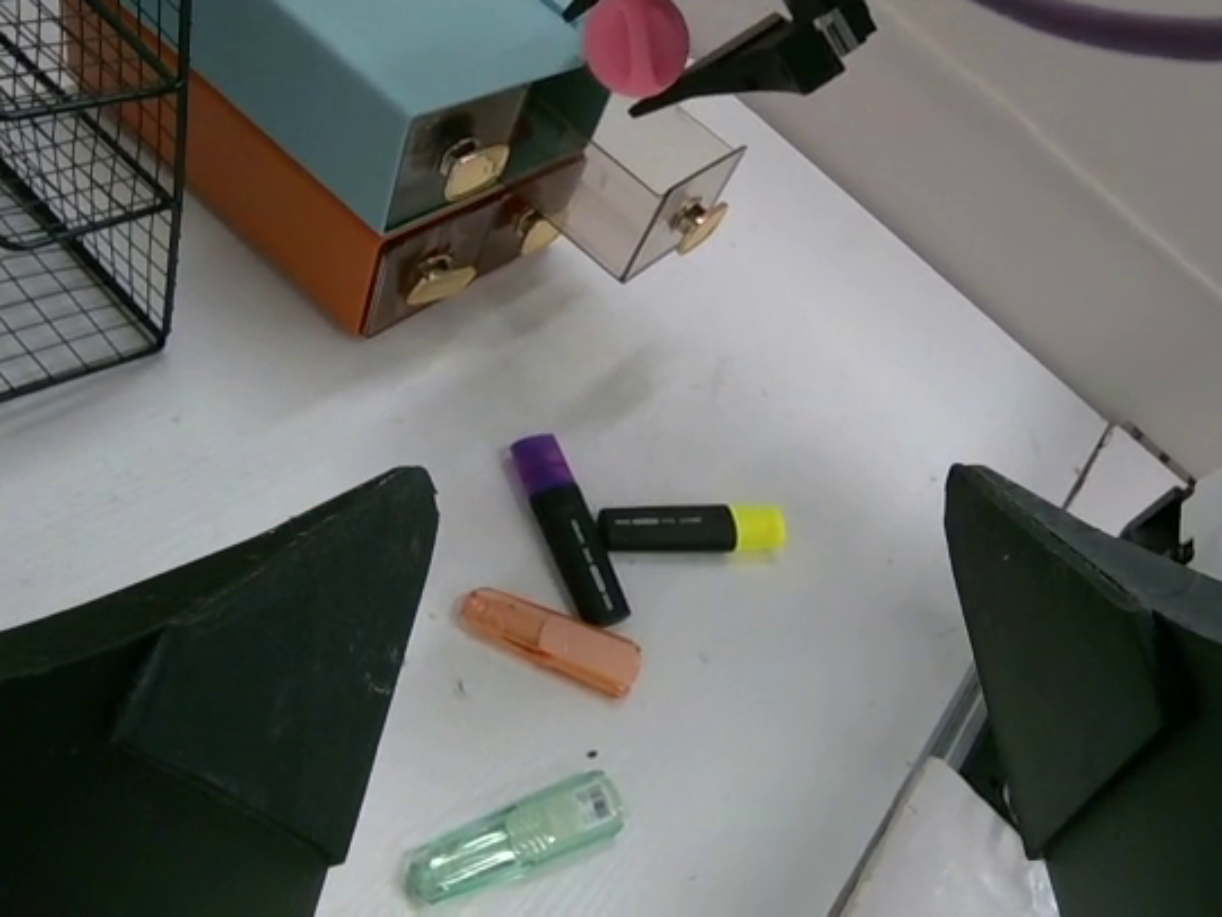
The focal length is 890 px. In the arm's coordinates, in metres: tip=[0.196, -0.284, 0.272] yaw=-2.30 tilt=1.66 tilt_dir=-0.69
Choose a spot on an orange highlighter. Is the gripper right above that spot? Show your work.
Orange highlighter: at (588, 656)
Where the gripper would land: (400, 898)
Offset right in the picture ≈ 0.057 m
Offset up in the picture ≈ 0.102 m
Picture right, in the arm's axes = (cos(yaw), sin(yaw)) = (cos(-2.30), sin(-2.30)) = (-0.666, -0.746)
Picture up, in the arm's axes = (-sin(yaw), cos(yaw)) = (0.746, -0.666)
Move = offset right · picture right + offset up · picture up = 0.057 · (-0.666, -0.746) + 0.102 · (0.746, -0.666) = (0.038, -0.110) m
Goal = tip + move = (0.196, -0.284) + (0.038, -0.110) = (0.234, -0.394) m
Length of the move = √(0.038² + (-0.110)²) = 0.116 m
Lined up (within 0.02 m)? 0.116 ≥ 0.02, so no
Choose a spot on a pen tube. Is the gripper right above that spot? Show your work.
Pen tube: at (559, 504)
Where the gripper would land: (400, 898)
Offset right in the picture ≈ 0.032 m
Offset up in the picture ≈ 0.176 m
Picture right, in the arm's axes = (cos(yaw), sin(yaw)) = (cos(-2.30), sin(-2.30)) = (-0.666, -0.746)
Picture up, in the arm's axes = (-sin(yaw), cos(yaw)) = (0.746, -0.666)
Move = offset right · picture right + offset up · picture up = 0.032 · (-0.666, -0.746) + 0.176 · (0.746, -0.666) = (0.110, -0.141) m
Goal = tip + move = (0.196, -0.284) + (0.110, -0.141) = (0.306, -0.425) m
Length of the move = √(0.110² + (-0.141)²) = 0.179 m
Lined up (within 0.02 m)? 0.179 ≥ 0.02, so no
